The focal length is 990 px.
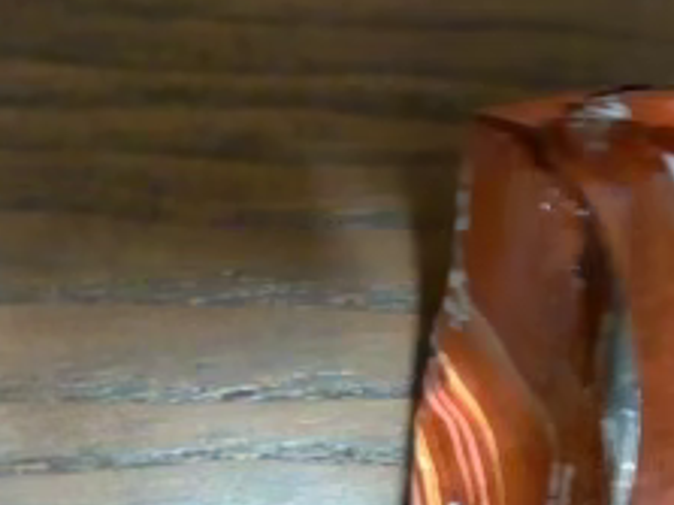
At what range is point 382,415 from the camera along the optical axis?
13.9cm

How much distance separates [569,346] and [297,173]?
0.049 meters

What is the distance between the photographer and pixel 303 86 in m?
0.131

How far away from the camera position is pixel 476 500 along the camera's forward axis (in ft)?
0.357

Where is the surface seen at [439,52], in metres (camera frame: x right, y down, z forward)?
(0.014, -0.026, 0.133)

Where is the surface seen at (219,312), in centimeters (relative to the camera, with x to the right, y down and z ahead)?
(-1.5, 0.8, 13.4)

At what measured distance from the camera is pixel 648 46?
13.6cm

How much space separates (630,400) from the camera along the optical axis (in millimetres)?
94

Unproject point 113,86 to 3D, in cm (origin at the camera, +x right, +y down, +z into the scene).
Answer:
(-2.6, -2.0, 12.9)

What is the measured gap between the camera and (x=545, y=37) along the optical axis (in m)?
0.134

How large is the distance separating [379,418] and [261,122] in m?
0.043

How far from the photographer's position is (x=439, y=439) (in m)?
0.122

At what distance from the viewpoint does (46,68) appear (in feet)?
0.419

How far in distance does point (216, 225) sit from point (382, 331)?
26mm

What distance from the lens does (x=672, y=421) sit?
9.5 centimetres

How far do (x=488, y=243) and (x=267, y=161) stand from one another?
35 millimetres

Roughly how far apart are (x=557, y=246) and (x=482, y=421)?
0.023 meters

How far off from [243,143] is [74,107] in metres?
0.020
